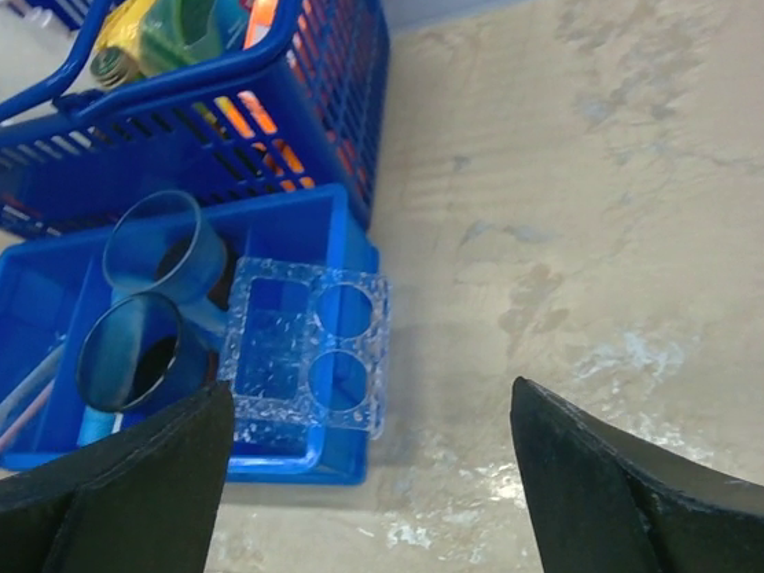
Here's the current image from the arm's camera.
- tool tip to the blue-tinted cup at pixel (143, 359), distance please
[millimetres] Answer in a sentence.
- Measured at the fingertips, my distance to the blue-tinted cup at pixel (143, 359) is 289 millimeters.
